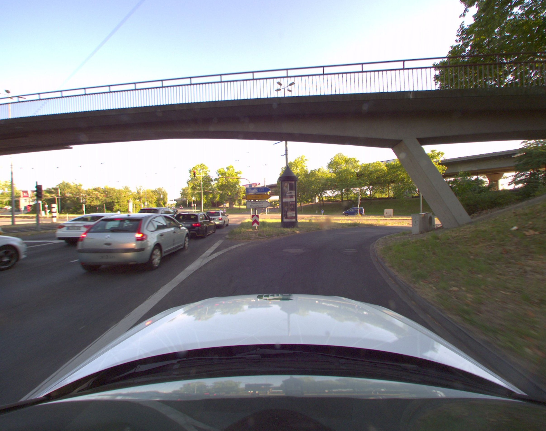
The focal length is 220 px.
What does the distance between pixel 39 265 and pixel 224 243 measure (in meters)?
6.09

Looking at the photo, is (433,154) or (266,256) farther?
(433,154)

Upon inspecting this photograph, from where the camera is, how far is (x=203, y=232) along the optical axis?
37.8 feet

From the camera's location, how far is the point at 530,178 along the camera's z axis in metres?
45.7

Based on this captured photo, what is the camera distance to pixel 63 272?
577 cm

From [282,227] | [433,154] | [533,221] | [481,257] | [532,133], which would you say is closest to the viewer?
[481,257]

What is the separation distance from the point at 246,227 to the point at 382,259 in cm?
1241

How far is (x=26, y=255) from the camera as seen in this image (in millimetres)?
6217

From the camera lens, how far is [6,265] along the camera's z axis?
5701 mm

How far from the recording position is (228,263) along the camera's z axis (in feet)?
22.1

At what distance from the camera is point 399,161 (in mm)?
10752

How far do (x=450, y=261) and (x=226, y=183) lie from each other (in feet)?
242

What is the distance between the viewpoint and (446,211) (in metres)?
9.52

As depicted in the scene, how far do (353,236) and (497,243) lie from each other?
8.60m

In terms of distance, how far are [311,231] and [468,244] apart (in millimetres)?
11224

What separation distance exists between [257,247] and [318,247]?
275cm

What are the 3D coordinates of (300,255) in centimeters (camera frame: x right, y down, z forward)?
(98, 142, 805)

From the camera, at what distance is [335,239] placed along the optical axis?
1289 cm

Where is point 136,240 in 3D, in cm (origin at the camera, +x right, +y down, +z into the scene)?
(-334, 61, 535)

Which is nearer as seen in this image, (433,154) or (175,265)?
(175,265)

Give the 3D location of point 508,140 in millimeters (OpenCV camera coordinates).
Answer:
(10507, -3335, 9784)

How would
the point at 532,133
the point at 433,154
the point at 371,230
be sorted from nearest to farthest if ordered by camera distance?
the point at 532,133 < the point at 371,230 < the point at 433,154

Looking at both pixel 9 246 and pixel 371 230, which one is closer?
pixel 9 246
